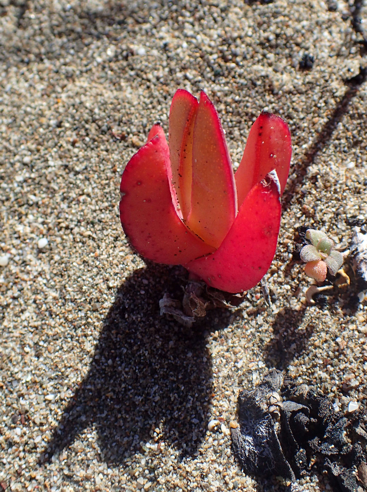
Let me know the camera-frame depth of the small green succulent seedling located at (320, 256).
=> 17.9 centimetres.
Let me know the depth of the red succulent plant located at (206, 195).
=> 15.6 centimetres.
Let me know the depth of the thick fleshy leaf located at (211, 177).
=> 15.2 centimetres.
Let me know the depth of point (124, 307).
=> 19.3 centimetres.
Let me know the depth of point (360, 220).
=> 19.6 centimetres.
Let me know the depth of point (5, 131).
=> 22.9 centimetres.
